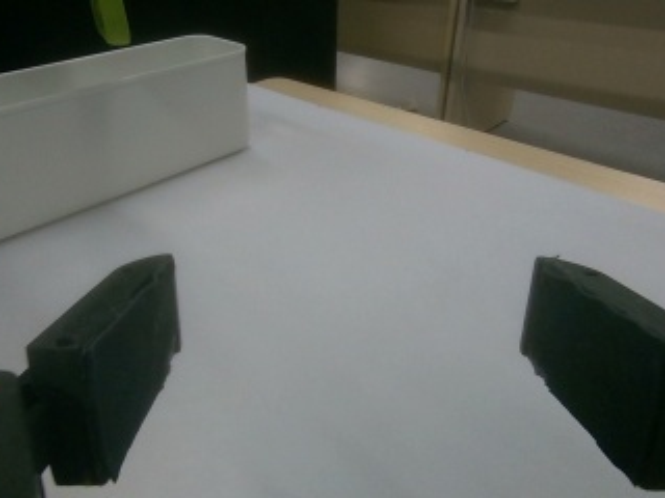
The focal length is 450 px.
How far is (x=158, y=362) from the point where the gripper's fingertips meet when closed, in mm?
49

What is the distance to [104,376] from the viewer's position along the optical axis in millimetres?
63

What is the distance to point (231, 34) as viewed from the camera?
1219 mm

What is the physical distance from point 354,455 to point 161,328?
144 mm

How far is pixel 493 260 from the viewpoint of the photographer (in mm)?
304

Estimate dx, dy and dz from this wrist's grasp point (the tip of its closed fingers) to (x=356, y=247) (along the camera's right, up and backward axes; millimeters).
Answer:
(13, 7, -205)

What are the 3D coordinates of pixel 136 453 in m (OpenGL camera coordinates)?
(-0.088, -0.092, -0.197)

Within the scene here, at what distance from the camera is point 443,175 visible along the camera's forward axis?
39.9 cm

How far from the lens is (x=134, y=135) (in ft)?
1.168

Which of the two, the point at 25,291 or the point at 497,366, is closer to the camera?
the point at 497,366

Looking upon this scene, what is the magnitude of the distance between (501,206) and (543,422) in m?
0.188

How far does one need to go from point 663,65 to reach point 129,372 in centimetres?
166.9

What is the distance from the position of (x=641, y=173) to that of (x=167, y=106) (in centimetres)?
198.5

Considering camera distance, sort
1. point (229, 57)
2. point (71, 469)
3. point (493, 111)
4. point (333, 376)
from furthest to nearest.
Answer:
point (493, 111), point (229, 57), point (333, 376), point (71, 469)

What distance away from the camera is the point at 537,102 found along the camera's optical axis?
2.414m

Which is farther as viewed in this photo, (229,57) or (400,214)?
(229,57)

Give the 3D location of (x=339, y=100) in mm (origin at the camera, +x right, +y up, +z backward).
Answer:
(9, 199, -605)

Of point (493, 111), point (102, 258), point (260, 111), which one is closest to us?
point (102, 258)

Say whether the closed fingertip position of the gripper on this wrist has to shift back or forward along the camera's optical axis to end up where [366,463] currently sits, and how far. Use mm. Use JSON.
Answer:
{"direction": "forward", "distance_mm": 82}

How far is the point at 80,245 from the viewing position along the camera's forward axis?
321 millimetres

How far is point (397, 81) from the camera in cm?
212.7

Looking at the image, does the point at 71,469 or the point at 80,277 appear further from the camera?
the point at 80,277

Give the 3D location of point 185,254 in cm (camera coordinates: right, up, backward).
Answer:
(-10.3, -0.4, -31.3)

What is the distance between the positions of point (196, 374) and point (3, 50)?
795 mm

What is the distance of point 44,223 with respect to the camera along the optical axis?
0.339m

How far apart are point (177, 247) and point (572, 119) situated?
2409mm

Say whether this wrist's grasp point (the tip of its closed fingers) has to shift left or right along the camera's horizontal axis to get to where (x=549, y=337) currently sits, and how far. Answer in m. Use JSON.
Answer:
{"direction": "right", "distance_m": 0.041}
